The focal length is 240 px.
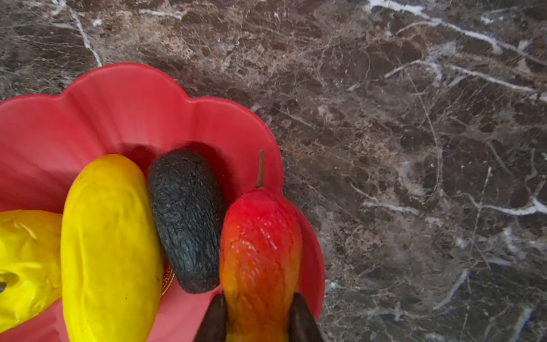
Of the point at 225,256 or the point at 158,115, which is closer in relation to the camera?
the point at 225,256

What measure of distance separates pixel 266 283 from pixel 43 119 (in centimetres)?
18.9

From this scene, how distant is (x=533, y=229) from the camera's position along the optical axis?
22.4 cm

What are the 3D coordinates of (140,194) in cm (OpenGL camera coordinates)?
(-8.7, -1.5, -15.2)

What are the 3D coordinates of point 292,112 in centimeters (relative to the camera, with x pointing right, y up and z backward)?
(1.7, 4.9, -22.1)

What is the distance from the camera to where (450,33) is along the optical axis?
25.7cm

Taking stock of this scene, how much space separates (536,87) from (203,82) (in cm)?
32.0

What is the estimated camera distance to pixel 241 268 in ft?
0.264

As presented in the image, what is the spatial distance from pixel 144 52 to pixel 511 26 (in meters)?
0.368

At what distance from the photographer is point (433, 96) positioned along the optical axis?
24.0cm

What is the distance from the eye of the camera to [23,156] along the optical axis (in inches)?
6.35

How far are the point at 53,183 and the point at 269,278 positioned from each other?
0.194 meters

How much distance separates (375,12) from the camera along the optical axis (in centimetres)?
25.2

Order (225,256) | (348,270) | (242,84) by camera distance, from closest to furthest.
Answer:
(225,256)
(348,270)
(242,84)

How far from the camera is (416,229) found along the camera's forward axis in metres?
0.212

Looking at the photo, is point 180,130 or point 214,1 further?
point 214,1

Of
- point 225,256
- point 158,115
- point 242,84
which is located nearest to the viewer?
point 225,256

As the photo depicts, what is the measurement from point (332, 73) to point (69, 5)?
259 millimetres

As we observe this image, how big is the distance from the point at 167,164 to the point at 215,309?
101mm

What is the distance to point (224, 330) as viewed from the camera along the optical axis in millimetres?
79

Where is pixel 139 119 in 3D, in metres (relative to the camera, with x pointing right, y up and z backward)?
(-0.103, 0.036, -0.178)

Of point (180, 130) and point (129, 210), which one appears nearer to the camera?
point (129, 210)

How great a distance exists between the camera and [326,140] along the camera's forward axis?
21.9 cm
